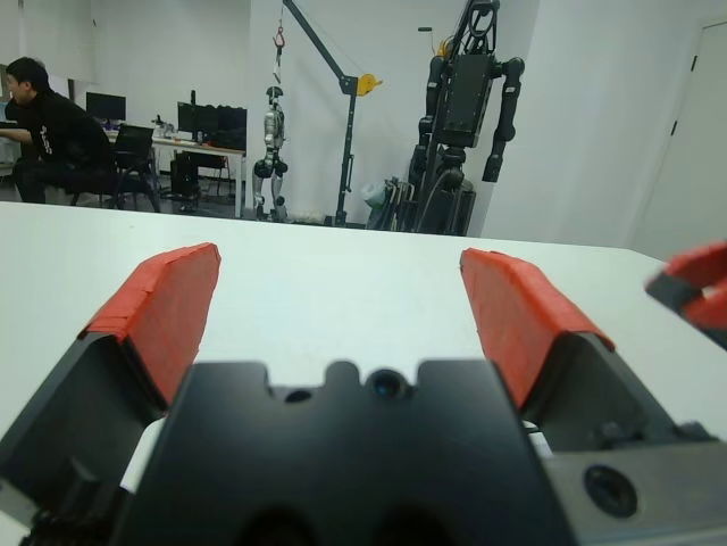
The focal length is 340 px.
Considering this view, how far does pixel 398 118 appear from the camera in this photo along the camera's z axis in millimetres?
2900

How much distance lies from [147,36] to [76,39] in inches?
30.40

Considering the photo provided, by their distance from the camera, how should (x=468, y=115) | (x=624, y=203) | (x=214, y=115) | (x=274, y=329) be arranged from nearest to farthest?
1. (x=274, y=329)
2. (x=468, y=115)
3. (x=624, y=203)
4. (x=214, y=115)

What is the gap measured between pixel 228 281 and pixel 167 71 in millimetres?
4426

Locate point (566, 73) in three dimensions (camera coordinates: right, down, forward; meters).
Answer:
(1.451, -1.373, 2.182)

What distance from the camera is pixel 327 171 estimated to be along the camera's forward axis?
302.8 centimetres

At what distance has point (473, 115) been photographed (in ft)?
5.74

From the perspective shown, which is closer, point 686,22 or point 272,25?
point 686,22

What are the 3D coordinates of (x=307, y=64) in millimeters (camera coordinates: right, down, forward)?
(-279, -1790, 2758)

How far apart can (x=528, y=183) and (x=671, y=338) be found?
243.3 cm

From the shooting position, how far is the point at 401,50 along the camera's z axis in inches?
107.45

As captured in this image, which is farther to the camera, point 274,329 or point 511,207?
point 511,207

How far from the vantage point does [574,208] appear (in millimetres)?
2475

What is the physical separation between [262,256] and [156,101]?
433.0 centimetres

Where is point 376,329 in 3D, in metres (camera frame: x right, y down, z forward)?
(0.035, 0.043, 0.343)

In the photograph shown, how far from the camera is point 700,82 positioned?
6.657 feet

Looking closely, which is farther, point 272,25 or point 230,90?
point 230,90

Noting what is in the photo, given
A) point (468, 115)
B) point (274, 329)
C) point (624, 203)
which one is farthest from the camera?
point (624, 203)

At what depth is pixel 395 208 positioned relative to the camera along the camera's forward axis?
8.872 ft

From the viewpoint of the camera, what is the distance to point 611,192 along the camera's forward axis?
7.928 feet

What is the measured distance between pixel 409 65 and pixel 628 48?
1464 mm

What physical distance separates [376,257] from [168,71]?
437.6 centimetres

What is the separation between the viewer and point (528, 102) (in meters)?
2.26
